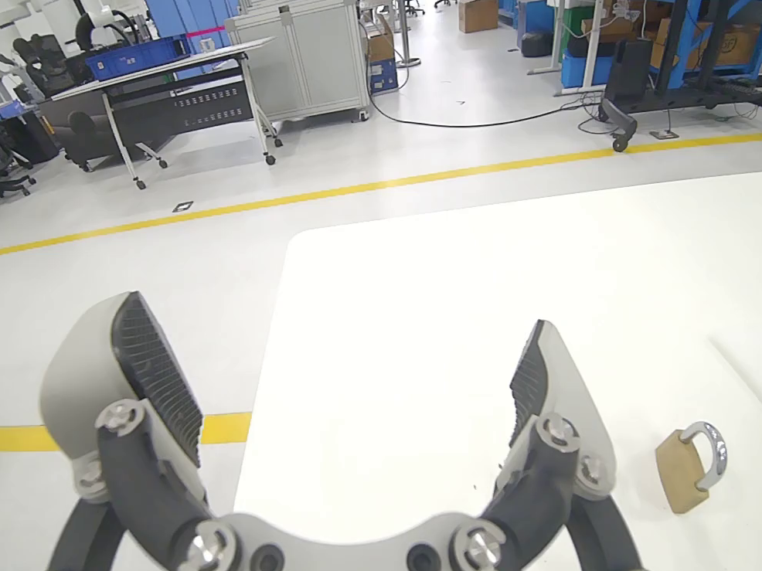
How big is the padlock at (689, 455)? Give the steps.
Physical size ≈ 4.2 cm
Opposite edges: (680, 430), (706, 498)
Size in the image = √((706 − 680)² + (498 − 430)²) = 73 px
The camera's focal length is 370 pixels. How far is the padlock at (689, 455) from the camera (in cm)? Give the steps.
Distance = focal length × physical size / size in the image = 370 × 4.2 / 73 = 21.3 cm
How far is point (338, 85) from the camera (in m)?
2.970
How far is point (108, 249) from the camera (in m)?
2.272
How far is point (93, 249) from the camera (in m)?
2.315
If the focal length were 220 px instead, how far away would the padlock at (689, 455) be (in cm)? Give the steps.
Distance = focal length × physical size / size in the image = 220 × 4.2 / 73 = 12.7 cm
